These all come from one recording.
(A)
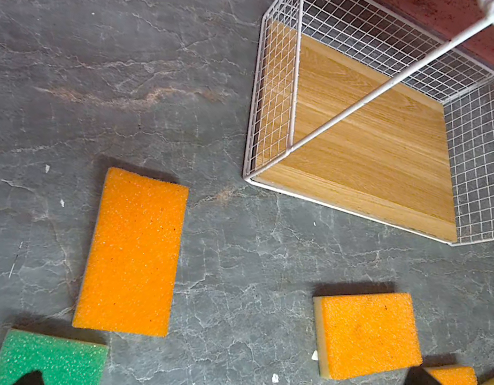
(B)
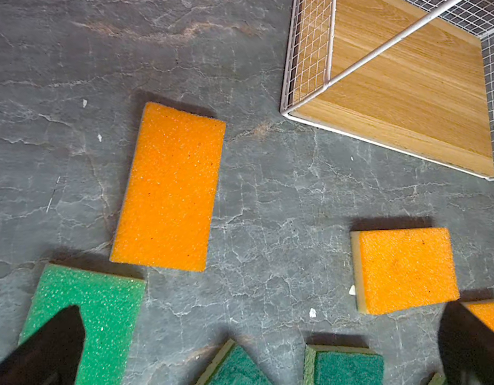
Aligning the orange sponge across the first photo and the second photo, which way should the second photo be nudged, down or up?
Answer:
Down
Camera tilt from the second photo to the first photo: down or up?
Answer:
Up
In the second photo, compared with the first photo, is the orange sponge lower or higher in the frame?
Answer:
Higher
